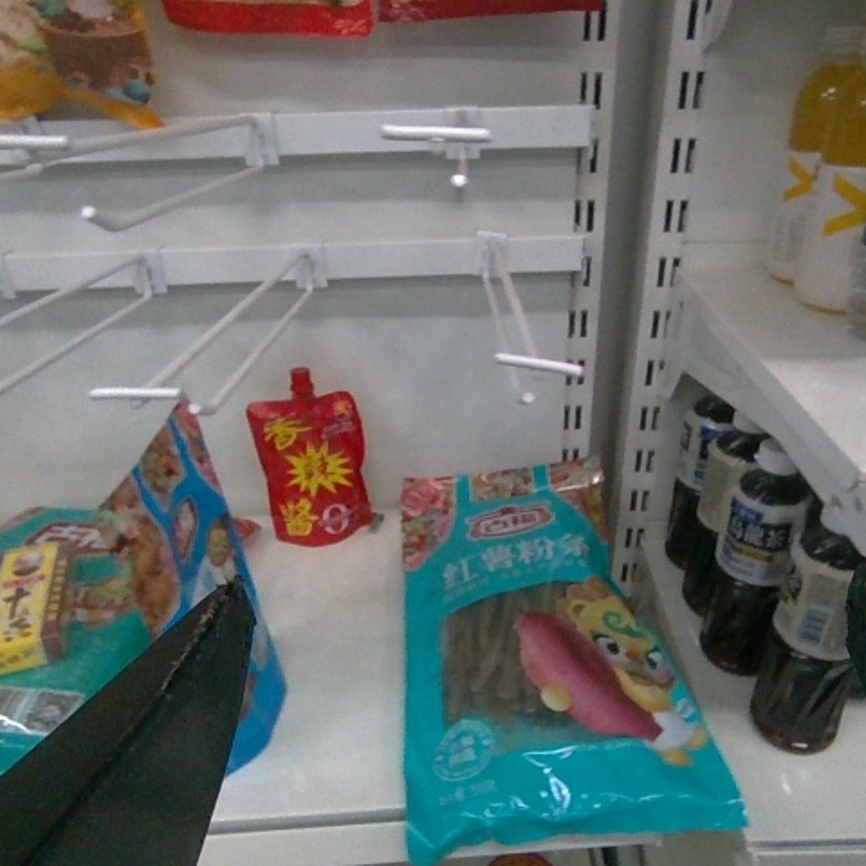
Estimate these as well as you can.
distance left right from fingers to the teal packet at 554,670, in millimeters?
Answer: That's 45 mm right.
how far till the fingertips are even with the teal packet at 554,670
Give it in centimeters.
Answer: 27.1 cm in the pointing direction.
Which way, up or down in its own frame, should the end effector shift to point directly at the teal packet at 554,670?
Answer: Go down.
